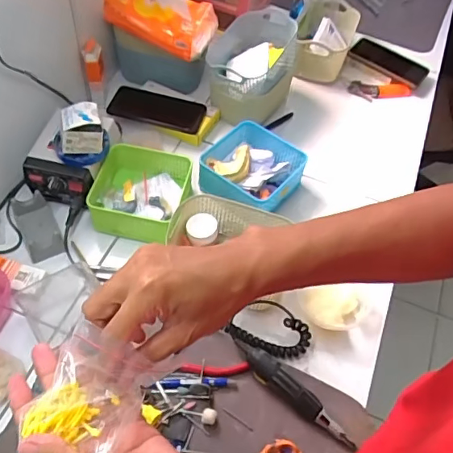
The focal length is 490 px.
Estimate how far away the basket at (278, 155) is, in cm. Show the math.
Edges: (202, 153), (300, 182)
Physical span ≈ 16.4 cm
Span in pixels = √((300 - 202)² + (182 - 153)²) = 102 px
Distance = focal length × physical span / span in pixels = 490 × 16.4 / 102 = 78.8 cm
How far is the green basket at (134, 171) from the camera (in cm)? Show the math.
Edges: (88, 193), (192, 193)
Physical span ≈ 15.8 cm
Span in pixels = 192 - 88 = 104 px
Distance = focal length × physical span / span in pixels = 490 × 15.8 / 104 = 74.4 cm
